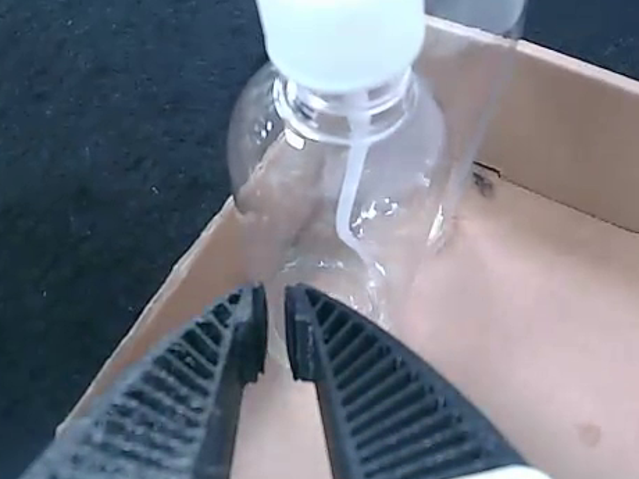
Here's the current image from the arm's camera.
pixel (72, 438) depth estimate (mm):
91
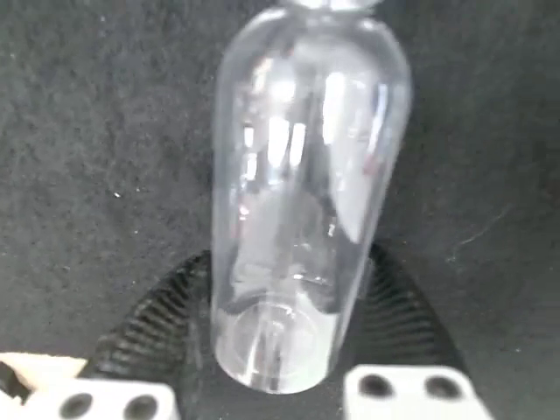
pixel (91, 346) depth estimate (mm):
169
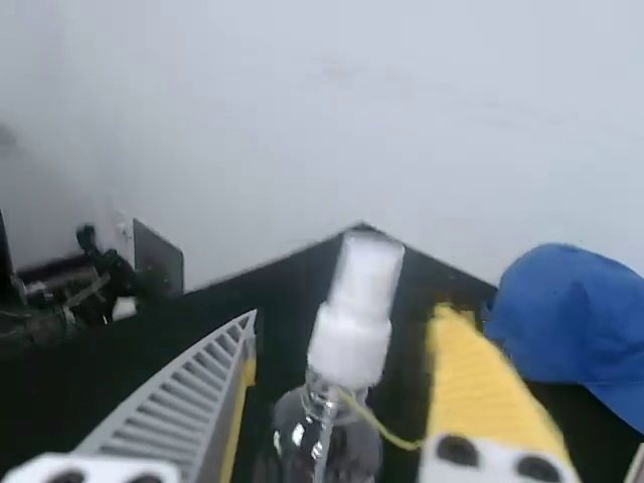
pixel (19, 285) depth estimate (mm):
1540
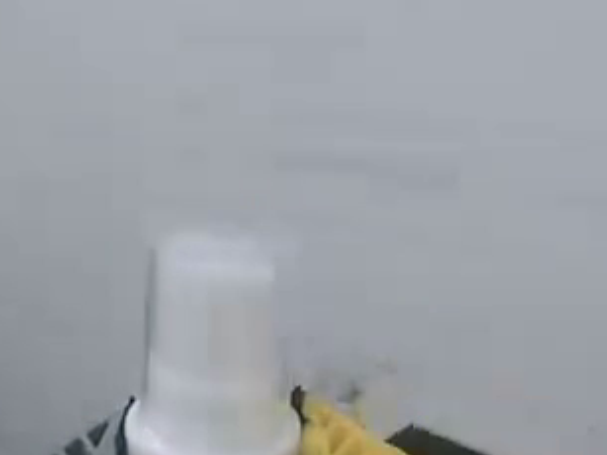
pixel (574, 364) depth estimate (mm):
660
